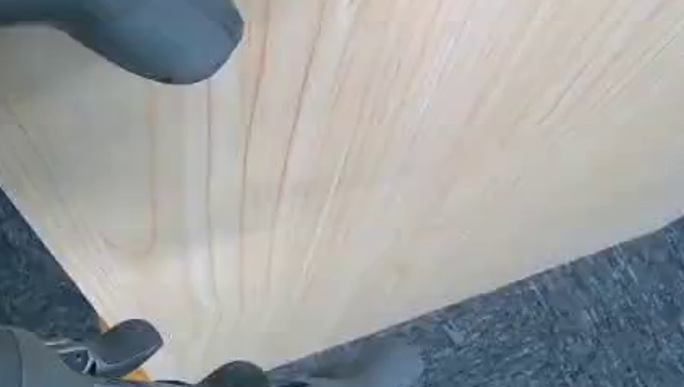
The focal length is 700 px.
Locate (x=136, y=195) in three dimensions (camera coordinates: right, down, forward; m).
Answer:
(-0.064, 0.001, 0.212)

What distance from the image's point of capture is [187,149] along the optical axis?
0.20 m

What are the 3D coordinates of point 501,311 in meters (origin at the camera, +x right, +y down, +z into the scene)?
(0.148, 0.112, 0.695)

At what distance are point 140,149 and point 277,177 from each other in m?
0.07

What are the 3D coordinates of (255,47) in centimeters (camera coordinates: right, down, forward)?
(-2.1, -3.4, 16.4)

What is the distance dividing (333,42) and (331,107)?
1.39 inches

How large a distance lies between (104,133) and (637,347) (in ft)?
2.12

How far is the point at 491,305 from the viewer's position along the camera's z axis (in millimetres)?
696

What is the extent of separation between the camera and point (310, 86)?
192 millimetres

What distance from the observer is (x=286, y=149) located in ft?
0.73

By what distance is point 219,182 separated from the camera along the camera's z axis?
0.745ft

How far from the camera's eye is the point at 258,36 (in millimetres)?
161

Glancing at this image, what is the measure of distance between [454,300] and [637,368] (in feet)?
0.59

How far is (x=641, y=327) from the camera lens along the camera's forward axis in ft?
2.33

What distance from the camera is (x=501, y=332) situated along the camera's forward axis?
68.7 cm

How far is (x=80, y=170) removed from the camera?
0.18 m
